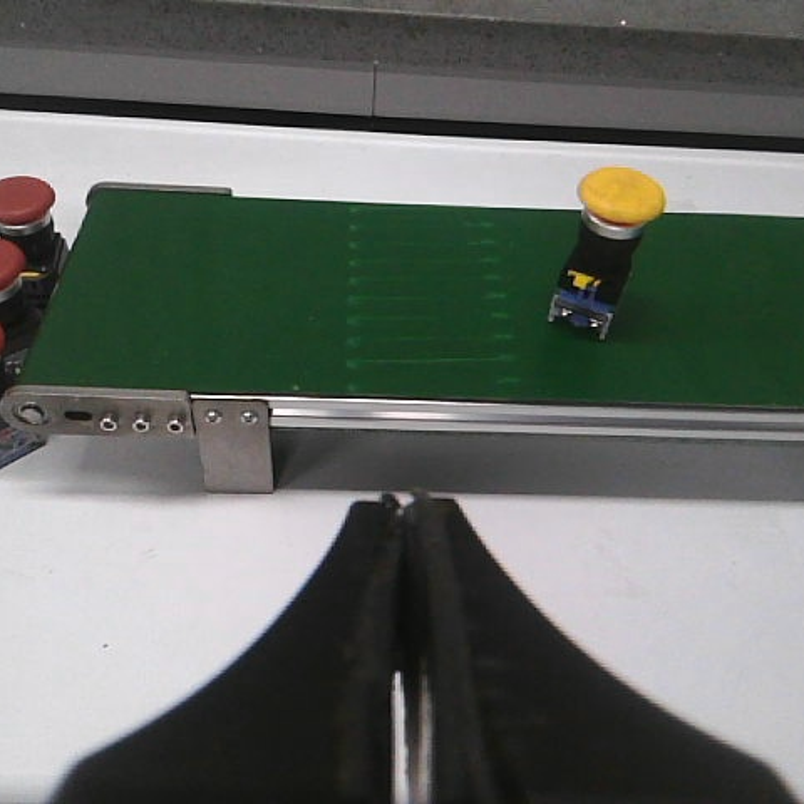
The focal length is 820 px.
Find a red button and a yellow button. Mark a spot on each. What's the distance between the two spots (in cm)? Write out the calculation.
Red button: pixel (19, 200), depth ≈ 43.9 cm
Yellow button: pixel (625, 196), depth ≈ 35.6 cm
Difference in the image plane ≈ 30.0 cm
Depth difference = 43.9 − 35.6 = 8.3 cm
Straight-line distance = √(difference in the image plane² + depth difference²) = √(30.0² + 8.3²) = 31.1 cm
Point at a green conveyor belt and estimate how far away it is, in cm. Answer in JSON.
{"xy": [193, 292], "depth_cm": 40.6}
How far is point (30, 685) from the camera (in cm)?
33.9
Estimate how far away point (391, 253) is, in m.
0.44
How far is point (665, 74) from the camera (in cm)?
62.3
